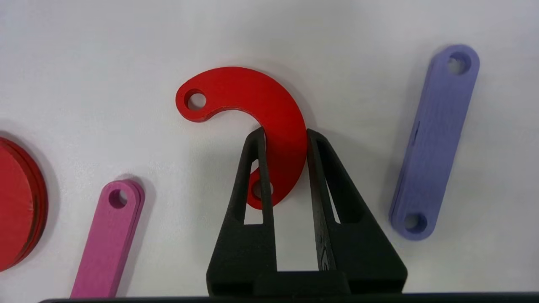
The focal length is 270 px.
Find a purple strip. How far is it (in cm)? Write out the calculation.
Position in the image: (436, 143)
Edges: (406, 238), (460, 44)
Span in the image = √((460 − 406)² + (238 − 44)²) = 201 px
Actual span ≈ 8.9 cm
Distance from the camera = focal length × actual span / span in the image = 270 × 8.9 / 201 = 12.0 cm
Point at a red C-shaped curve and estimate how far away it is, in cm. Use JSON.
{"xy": [260, 101], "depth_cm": 11.7}
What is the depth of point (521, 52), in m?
0.124
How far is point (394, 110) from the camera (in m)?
0.127
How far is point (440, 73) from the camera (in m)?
0.118
